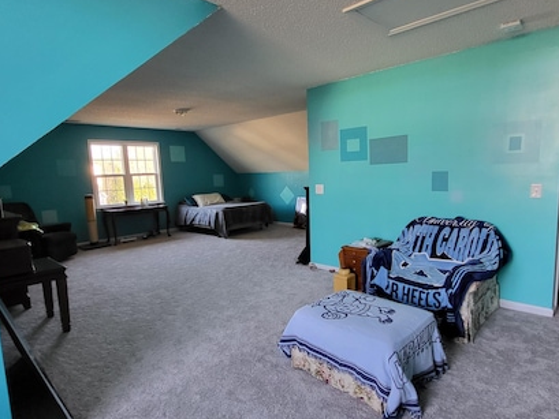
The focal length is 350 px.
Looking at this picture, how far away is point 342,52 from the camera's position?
10.1 ft

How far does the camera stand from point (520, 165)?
2.83 metres

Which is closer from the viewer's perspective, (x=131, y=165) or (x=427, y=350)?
(x=427, y=350)

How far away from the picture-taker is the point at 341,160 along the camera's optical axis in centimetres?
408

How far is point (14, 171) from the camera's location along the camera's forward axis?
19.7 ft

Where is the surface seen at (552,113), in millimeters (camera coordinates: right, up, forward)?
(2121, 735, 2643)

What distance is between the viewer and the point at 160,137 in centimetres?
763

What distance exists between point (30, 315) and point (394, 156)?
384 cm

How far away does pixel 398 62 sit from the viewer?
11.0 feet

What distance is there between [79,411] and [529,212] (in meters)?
3.45

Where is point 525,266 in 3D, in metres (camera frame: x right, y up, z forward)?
(2.09, -0.49, 2.85)

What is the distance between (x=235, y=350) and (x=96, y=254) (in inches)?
171

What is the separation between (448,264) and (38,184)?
6.55m

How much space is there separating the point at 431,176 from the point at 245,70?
2136 millimetres

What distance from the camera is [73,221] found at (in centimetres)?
660

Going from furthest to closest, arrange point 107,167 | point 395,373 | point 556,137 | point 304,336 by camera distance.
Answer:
point 107,167 > point 556,137 > point 304,336 > point 395,373

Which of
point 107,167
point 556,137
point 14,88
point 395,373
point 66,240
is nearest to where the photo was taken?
point 14,88

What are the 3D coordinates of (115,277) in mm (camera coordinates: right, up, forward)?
(-2051, -873, 4491)

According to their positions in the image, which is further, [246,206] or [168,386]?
[246,206]

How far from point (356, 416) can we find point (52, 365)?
2036mm

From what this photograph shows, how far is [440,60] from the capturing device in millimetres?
3191

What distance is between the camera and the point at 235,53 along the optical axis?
3.14 metres

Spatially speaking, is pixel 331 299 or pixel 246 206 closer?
pixel 331 299
